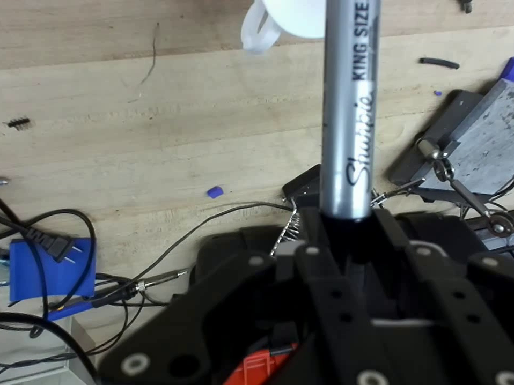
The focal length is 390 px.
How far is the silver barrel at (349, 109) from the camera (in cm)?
15.0
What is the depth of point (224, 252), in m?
0.46
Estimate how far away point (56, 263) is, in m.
0.42
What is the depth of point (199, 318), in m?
0.09
